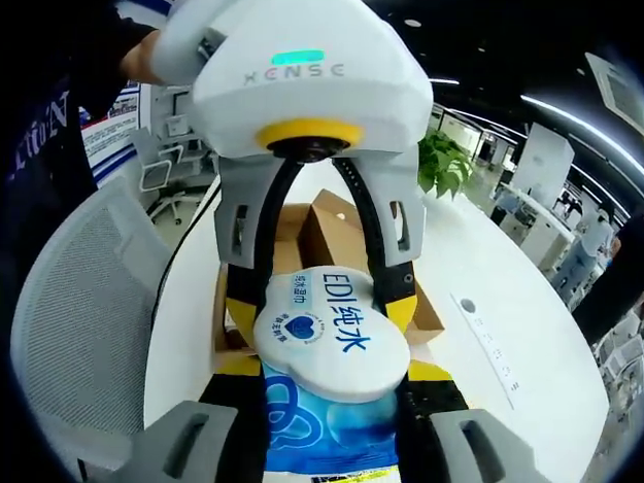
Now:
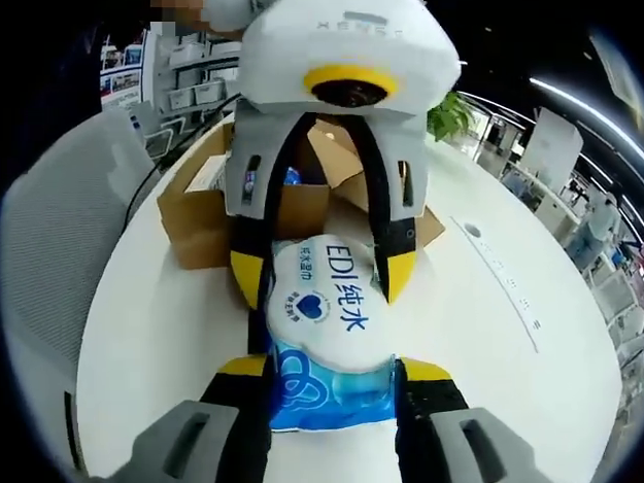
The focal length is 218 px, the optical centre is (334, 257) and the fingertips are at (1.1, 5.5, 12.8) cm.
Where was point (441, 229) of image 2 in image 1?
[439, 329]
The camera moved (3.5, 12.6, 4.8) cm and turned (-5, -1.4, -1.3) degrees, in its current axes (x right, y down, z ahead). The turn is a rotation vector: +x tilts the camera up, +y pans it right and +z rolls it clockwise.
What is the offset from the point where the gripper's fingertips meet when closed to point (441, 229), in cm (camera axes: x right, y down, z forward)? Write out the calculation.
In image 1: (439, 329)
Lens distortion: too large to triangulate
Depth by eye ≈ 24.4 cm
Right of the camera ≈ 13.1 cm
Down from the camera ≈ -3.5 cm
Offset = (right, down, depth) - fingertips = (13.1, -3.5, 24.4) - (1.1, 5.5, 12.8) = (12.0, -9.0, 11.6) cm
Between the fingers? no
